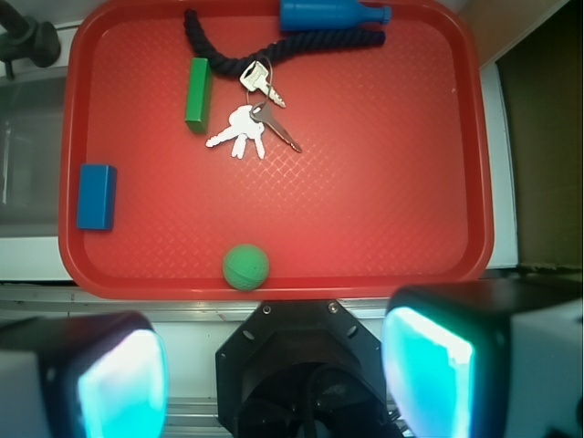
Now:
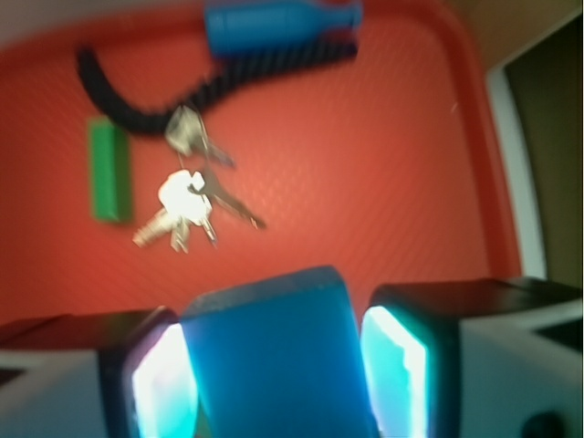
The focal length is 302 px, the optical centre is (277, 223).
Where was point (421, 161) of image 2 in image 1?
[420, 124]
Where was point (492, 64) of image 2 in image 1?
[485, 61]
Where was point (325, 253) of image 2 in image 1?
[340, 177]
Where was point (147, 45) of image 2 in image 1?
[236, 17]
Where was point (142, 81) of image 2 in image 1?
[229, 40]
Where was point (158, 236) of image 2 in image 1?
[224, 144]
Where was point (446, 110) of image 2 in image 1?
[445, 92]
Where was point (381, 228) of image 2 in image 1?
[384, 167]
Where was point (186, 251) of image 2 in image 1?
[241, 157]
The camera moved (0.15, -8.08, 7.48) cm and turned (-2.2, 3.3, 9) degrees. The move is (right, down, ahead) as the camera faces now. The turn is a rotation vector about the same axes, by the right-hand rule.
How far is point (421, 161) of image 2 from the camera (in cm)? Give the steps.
Match in image 1: (420, 124)
Lens distortion: small
With the camera's turn undone = (420, 124) rotated by (2.2, -3.3, -9) degrees = (383, 94)
Shift in y = 94 - 161 = -67 px
Pixels from centre = 94 - 223 = -129 px
Depth = (focal length * move down - pixels from centre * move ahead) / shift = (302 * (-8.08) - (-129) * 7.48) / (-67) = (-2440.16 - (-964.92)) / (-67) = -1475.24 / (-67) = 22.0 cm
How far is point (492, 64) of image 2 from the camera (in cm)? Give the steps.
Match in image 1: (485, 61)
Lens distortion: too large to triangulate
Estimated depth: about 21.9 cm
